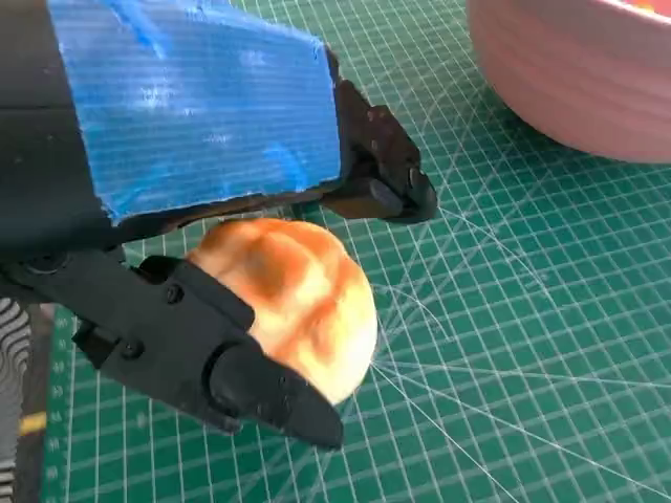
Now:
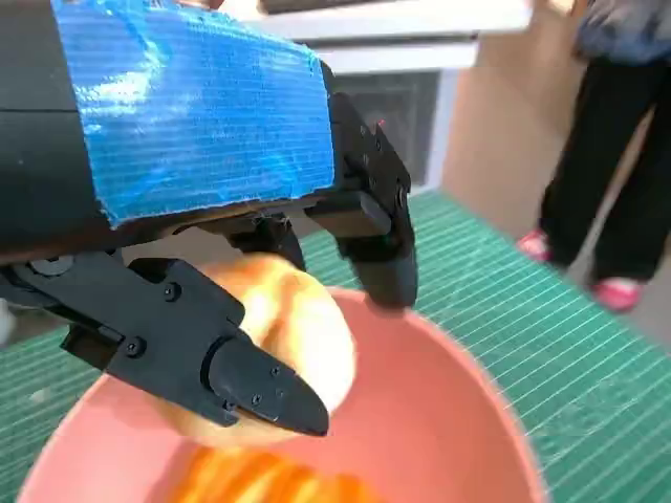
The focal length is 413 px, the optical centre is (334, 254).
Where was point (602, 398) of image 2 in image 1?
out of view
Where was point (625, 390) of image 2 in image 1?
out of view
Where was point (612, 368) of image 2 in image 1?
out of view
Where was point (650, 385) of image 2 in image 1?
out of view
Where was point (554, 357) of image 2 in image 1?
out of view
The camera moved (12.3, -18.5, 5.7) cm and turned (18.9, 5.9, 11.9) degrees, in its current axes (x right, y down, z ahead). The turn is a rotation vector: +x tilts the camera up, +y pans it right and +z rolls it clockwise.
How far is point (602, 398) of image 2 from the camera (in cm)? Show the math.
Same point in image 1: out of view, so can't triangulate
Depth by eye ≈ 27.2 cm
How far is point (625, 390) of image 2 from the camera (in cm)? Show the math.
Same point in image 1: out of view, so can't triangulate
Depth by eye ≈ 27.5 cm
